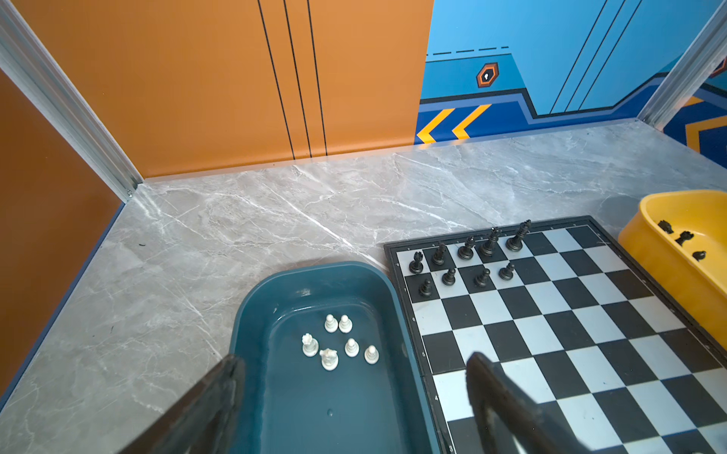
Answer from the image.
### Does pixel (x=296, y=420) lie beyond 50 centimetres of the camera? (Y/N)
N

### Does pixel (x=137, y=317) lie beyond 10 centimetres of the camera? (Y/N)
Y

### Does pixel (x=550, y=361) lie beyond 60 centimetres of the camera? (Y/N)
N

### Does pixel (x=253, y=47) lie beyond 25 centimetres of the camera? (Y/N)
Y

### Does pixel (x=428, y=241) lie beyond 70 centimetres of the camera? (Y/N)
N

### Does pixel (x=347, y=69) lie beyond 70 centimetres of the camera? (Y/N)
N

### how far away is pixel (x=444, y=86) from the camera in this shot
51.2 centimetres

